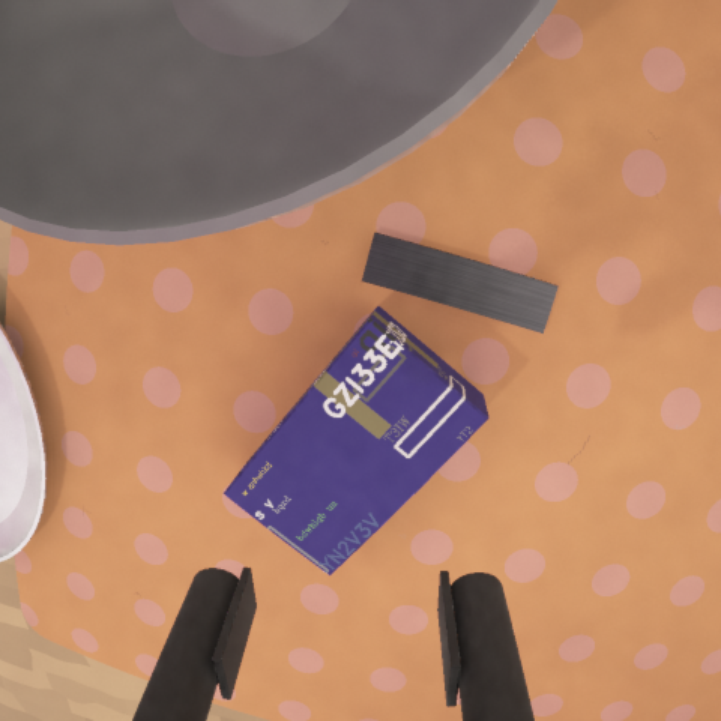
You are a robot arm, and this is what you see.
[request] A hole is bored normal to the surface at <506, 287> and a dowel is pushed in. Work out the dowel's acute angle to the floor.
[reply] around 90°
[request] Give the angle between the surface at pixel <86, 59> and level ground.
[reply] around 41°
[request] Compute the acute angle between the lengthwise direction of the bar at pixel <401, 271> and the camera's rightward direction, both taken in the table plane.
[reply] around 15°
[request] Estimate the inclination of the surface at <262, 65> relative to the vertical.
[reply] around 56°
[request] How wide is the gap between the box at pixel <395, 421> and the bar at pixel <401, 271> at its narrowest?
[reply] around 0.7 centimetres
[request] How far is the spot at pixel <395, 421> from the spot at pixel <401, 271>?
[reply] around 5.2 centimetres
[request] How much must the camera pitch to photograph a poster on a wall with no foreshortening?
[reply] around 74°
